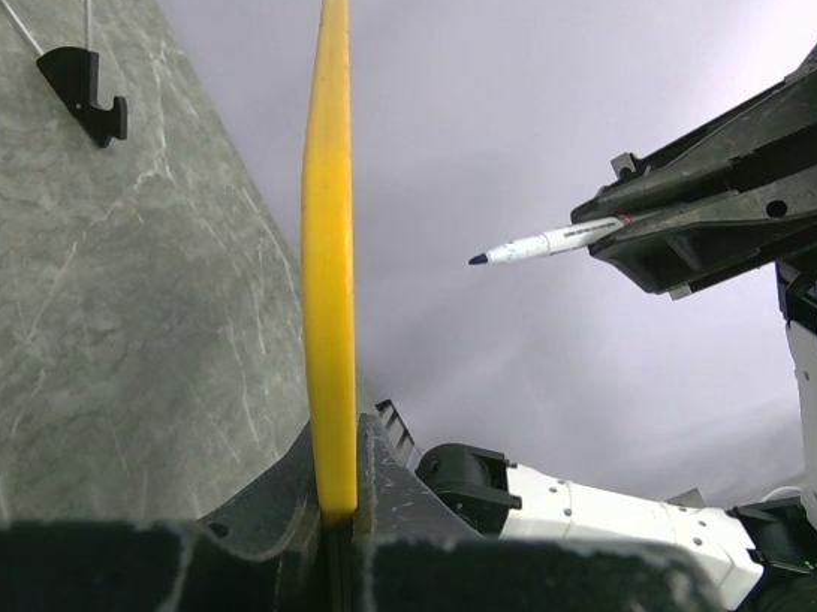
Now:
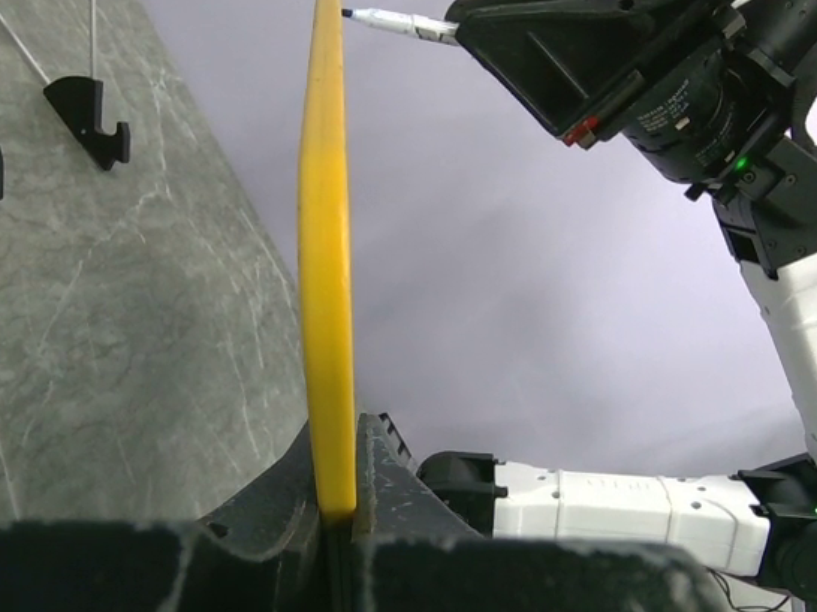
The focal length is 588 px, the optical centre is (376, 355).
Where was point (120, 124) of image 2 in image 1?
[117, 99]
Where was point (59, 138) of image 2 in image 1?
[52, 112]
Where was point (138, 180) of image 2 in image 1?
[136, 158]
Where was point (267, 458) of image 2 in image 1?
[267, 449]
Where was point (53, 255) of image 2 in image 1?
[45, 236]
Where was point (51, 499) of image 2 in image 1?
[41, 493]
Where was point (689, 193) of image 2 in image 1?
moved
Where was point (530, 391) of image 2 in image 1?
[537, 380]
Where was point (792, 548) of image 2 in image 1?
moved
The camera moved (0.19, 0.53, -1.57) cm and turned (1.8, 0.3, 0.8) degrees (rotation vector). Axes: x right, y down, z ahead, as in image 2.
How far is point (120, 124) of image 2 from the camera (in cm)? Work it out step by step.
Match in image 1: (117, 99)
Lens distortion: small
With the camera's turn undone = (117, 99) rotated by (-1.8, -0.3, -0.8) degrees = (113, 124)
Disparity in x = 113 - 120 = -7 px, too small to triangulate
Depth ≈ 45.5 cm
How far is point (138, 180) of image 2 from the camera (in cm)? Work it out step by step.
Match in image 1: (136, 158)
Lens distortion: small
With the camera's turn undone = (136, 158) rotated by (-1.8, -0.3, -0.8) degrees = (132, 181)
Disparity in x = 132 - 138 = -6 px, too small to triangulate
Depth ≈ 50.8 cm
